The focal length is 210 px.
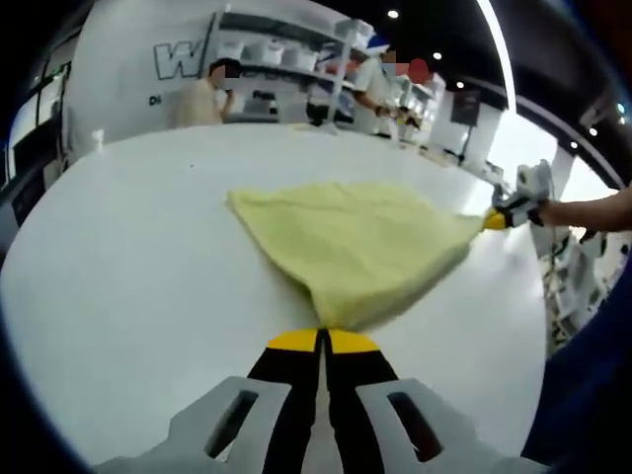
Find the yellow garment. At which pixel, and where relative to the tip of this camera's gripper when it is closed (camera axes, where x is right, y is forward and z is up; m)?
(351,247), offset (0.032, 0.082, 0.042)

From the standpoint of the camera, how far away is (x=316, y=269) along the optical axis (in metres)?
0.174

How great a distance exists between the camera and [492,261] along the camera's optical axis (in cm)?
28.1

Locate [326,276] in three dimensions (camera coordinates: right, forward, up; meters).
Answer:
(0.004, 0.167, -0.030)

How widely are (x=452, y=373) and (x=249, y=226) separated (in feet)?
0.789

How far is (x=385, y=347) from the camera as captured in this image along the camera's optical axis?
0.138 meters

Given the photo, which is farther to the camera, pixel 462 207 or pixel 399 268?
pixel 462 207

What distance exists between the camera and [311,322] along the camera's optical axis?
0.145 meters

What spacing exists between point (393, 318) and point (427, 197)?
1.235ft

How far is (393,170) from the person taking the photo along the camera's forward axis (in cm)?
57.8

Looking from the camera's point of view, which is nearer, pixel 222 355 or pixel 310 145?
pixel 222 355

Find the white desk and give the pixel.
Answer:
[128,257]

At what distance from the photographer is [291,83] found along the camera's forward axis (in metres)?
2.222

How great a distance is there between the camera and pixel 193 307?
13.0cm

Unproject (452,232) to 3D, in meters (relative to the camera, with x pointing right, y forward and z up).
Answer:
(0.204, 0.282, 0.009)

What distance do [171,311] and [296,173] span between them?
32.5cm

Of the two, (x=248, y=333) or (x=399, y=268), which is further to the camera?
(x=399, y=268)

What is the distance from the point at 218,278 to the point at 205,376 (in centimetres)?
8.3

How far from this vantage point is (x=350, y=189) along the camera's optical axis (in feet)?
1.144
